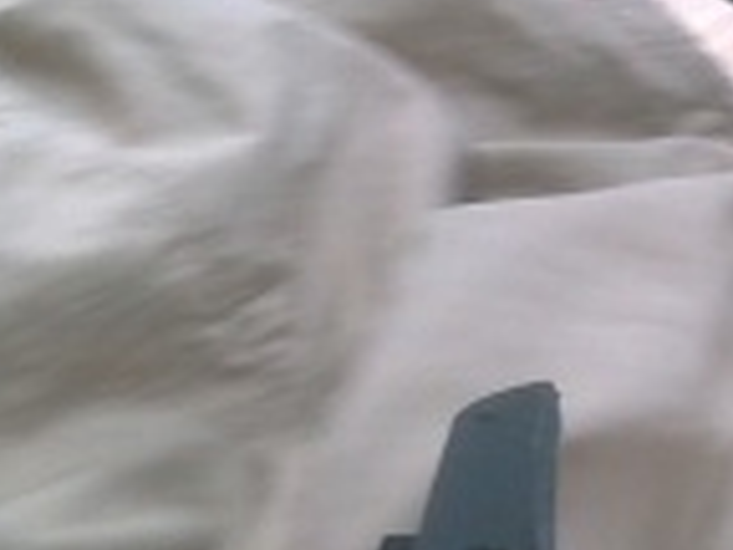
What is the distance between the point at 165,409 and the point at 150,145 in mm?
57

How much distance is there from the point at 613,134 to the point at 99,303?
0.629ft

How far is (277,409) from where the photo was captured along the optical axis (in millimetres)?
237

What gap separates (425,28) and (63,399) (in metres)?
0.166

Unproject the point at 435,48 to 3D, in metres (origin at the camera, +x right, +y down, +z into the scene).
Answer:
(0.022, -0.066, 0.337)

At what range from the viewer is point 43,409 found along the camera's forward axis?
0.221m

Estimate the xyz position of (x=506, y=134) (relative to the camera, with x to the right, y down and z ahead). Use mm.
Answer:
(44, -43, 346)

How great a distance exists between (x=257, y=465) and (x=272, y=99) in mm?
81

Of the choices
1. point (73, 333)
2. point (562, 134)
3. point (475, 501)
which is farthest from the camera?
point (562, 134)

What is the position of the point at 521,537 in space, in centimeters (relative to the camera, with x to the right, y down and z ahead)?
(1.1, 1.8, 7.6)

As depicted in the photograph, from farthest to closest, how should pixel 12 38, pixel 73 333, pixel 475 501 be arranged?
pixel 12 38 → pixel 73 333 → pixel 475 501

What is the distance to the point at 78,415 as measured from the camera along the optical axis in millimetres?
224

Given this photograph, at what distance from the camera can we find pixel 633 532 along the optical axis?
0.662 ft

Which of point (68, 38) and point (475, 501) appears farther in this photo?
point (68, 38)

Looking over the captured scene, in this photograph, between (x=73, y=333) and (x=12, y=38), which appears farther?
(x=12, y=38)

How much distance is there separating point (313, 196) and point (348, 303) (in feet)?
0.082

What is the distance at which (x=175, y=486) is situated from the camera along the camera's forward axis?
215 mm

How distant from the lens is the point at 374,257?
0.259m

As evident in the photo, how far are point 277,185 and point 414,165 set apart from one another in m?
0.037

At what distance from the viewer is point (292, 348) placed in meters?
0.246

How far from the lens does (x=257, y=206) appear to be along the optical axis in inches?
9.62

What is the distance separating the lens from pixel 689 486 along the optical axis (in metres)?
0.205
